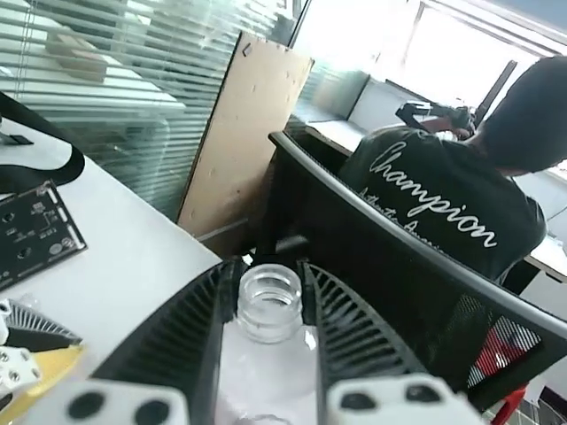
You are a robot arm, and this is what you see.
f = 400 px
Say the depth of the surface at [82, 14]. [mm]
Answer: 897
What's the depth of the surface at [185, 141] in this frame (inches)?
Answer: 54.3
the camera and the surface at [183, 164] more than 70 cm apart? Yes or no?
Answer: yes
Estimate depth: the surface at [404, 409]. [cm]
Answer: 7.2
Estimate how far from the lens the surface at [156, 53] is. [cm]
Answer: 111.0
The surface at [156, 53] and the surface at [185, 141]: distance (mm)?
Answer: 333
